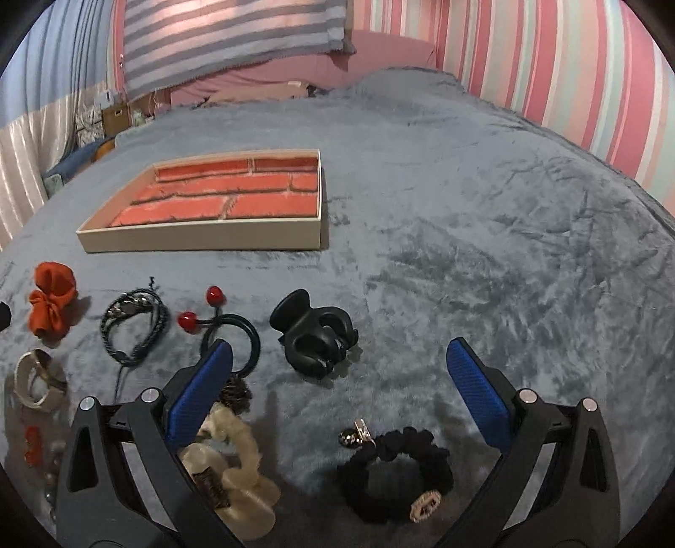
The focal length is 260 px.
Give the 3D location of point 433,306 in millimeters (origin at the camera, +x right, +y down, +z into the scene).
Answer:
(81, 33, 209)

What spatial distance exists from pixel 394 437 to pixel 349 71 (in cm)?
196.1

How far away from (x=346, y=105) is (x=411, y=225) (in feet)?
3.488

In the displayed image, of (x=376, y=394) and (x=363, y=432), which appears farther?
(x=376, y=394)

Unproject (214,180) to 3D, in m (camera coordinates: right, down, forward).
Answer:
(-0.205, -0.147, 0.383)

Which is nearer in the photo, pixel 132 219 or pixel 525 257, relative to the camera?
pixel 525 257

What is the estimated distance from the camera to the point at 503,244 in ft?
0.866

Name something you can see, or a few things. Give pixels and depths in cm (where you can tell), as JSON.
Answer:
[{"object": "cream scrunchie", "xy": [236, 484]}, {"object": "bed", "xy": [506, 235], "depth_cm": 27.3}, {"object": "black scrunchie", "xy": [396, 476], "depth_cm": 11.4}]

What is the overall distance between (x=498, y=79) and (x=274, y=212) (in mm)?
1481

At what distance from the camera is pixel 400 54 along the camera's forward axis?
53.98 inches

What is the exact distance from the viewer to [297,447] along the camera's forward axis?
127 millimetres

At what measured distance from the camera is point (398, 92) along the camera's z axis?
92.4 centimetres

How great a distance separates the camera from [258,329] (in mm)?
186

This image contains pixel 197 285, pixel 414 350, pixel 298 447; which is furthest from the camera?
pixel 197 285

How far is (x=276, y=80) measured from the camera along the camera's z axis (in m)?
1.414

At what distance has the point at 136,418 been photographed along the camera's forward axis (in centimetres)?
4.9

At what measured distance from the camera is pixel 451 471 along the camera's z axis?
107 millimetres

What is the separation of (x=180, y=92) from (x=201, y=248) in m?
1.943
